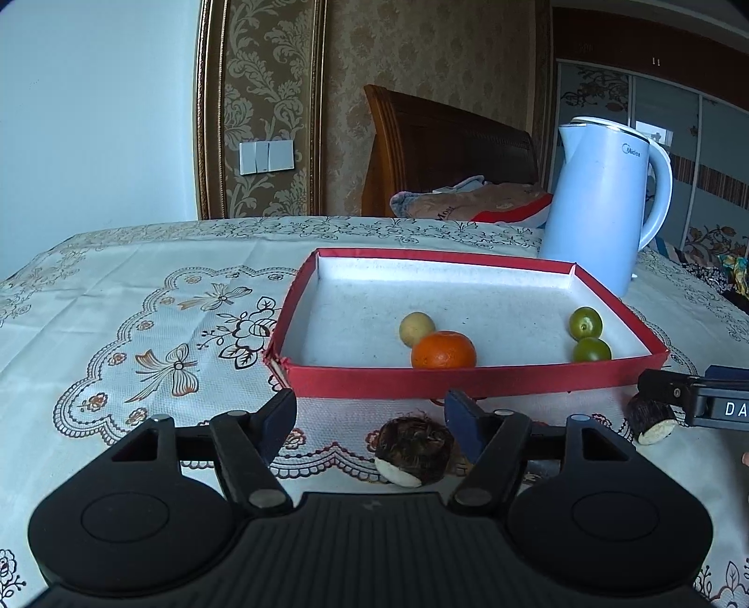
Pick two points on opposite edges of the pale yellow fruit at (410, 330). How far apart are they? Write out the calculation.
Real span: about 2.8 cm
Edges: (400, 338), (429, 317)
Apparent span = sqrt((429 - 400)^2 + (338 - 317)^2) = 36 px
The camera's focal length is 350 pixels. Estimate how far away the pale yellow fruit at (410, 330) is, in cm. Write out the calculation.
Distance from the camera = focal length * real span / apparent span = 350 * 2.8 / 36 = 27.2 cm
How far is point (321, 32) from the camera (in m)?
0.817
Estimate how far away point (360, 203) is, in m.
1.289
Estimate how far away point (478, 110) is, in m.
1.690
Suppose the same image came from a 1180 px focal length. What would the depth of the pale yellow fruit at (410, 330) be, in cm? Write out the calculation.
Distance from the camera = focal length * real span / apparent span = 1180 * 2.8 / 36 = 91.8 cm
